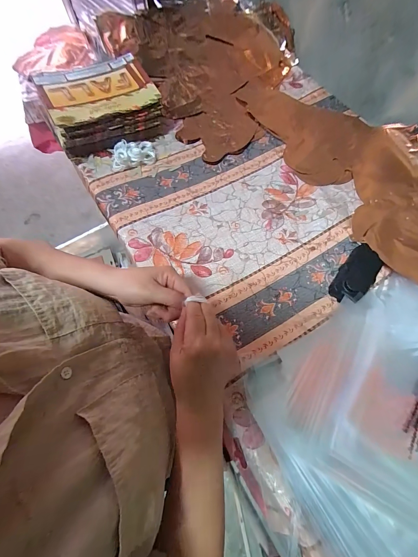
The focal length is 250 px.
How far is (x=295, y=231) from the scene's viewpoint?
460 millimetres

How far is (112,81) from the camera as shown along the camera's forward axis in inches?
19.85

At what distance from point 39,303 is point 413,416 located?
45.0 cm

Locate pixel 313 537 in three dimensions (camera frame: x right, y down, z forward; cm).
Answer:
(11.6, 28.9, 28.1)

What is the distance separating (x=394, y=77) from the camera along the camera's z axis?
480 mm

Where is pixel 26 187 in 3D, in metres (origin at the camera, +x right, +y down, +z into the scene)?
(-0.981, -0.488, 1.357)

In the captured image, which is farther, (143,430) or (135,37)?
(135,37)

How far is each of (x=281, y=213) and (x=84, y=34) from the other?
0.65 metres

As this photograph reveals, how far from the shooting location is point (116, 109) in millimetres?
472

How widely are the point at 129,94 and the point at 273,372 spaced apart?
1.855ft

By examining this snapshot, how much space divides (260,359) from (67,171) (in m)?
1.41

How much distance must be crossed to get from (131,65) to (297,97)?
15.01 inches

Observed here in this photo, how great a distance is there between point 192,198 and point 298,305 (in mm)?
277

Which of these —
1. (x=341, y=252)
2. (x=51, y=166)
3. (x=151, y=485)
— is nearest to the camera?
(x=151, y=485)

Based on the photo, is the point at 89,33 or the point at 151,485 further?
the point at 89,33

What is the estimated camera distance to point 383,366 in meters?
0.34

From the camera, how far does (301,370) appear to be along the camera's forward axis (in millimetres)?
337

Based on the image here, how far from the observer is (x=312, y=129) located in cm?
55.2

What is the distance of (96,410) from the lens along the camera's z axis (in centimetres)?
22.6

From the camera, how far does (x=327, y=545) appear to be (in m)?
0.28

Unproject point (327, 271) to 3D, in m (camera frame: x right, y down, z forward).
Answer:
(0.201, -0.012, 0.424)

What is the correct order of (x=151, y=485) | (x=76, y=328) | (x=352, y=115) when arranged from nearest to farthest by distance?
(x=151, y=485) < (x=76, y=328) < (x=352, y=115)

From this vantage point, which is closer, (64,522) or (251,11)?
(64,522)
